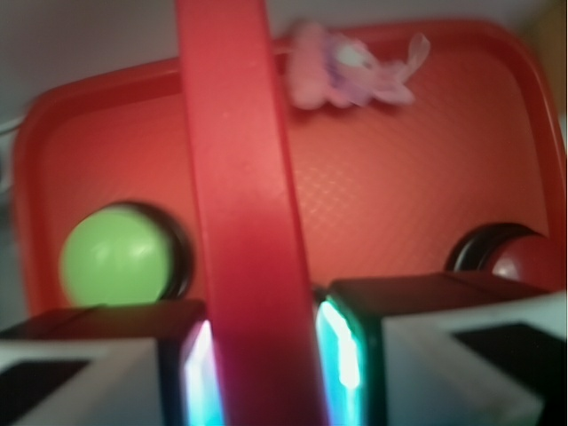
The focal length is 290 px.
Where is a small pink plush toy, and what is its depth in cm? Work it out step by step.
Position in the image: (332, 67)
Edges: (288, 63), (409, 76)
Span in pixels = √((409 − 288)² + (76 − 63)²) = 122 px
Physical span ≈ 8.2 cm
Depth = focal length × physical span / span in pixels = 290 × 8.2 / 122 = 19.5 cm
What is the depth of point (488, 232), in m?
0.19
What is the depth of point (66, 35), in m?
0.17
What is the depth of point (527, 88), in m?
0.20
